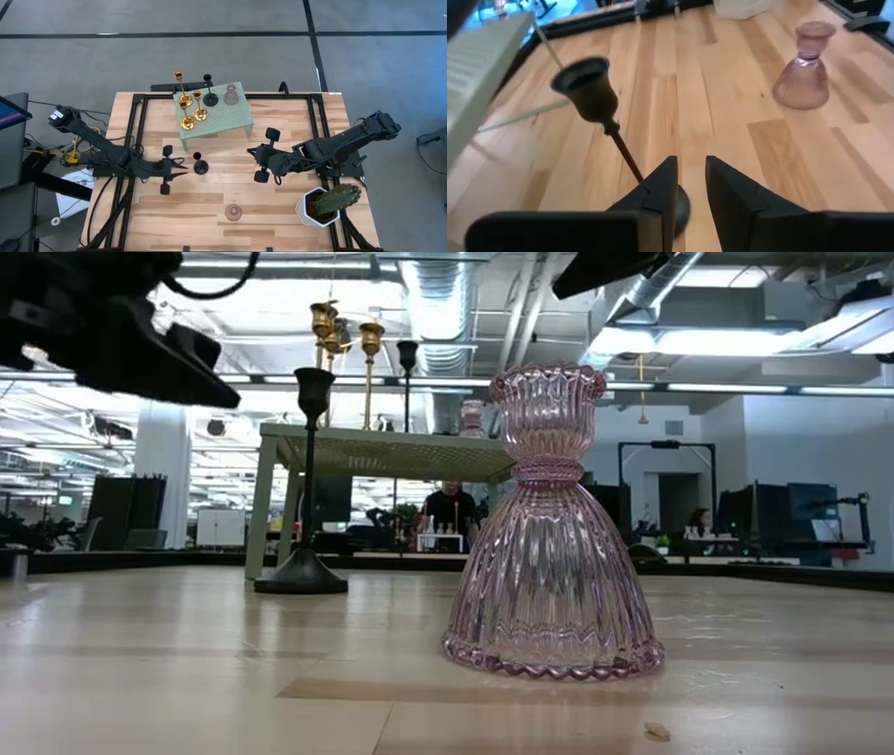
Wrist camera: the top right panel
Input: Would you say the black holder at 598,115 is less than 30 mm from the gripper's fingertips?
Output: No.
